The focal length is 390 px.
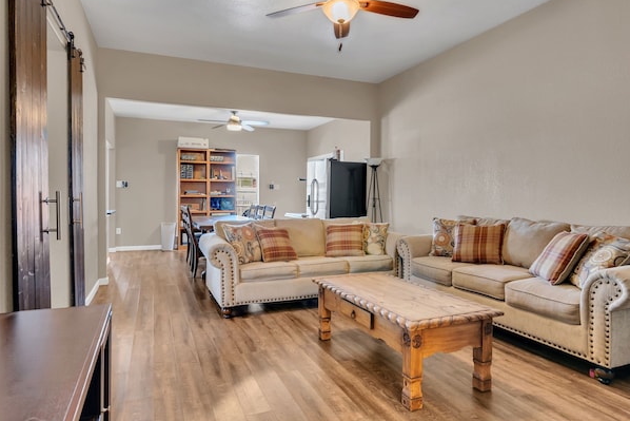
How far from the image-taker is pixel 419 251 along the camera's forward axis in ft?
13.9

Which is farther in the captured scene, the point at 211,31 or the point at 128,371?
the point at 211,31

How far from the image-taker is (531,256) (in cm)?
341

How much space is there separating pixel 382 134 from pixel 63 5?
4434 millimetres

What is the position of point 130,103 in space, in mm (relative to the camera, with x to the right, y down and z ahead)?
(-3211, -1846, 6880)

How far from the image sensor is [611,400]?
2.18 m

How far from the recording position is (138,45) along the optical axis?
4819mm

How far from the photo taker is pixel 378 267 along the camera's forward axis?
433 cm

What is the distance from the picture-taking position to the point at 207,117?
26.2 feet

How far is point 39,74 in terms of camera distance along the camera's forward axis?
7.26 ft

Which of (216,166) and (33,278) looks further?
(216,166)

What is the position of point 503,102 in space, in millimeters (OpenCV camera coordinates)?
(2024, -1155, 4230)

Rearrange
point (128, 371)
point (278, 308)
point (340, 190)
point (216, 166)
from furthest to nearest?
point (216, 166) → point (340, 190) → point (278, 308) → point (128, 371)

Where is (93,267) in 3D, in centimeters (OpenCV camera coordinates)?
(-253, 65, 450)

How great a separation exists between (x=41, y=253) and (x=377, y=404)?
6.81ft

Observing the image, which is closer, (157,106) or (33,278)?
(33,278)

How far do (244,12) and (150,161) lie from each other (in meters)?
5.21

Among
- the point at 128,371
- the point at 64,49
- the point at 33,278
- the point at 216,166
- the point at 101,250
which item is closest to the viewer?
the point at 33,278

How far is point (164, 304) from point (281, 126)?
575 cm

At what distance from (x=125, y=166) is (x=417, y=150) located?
5.86 metres

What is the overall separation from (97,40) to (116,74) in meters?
0.41

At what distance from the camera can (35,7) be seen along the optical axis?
7.23 feet

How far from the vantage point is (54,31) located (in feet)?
9.30
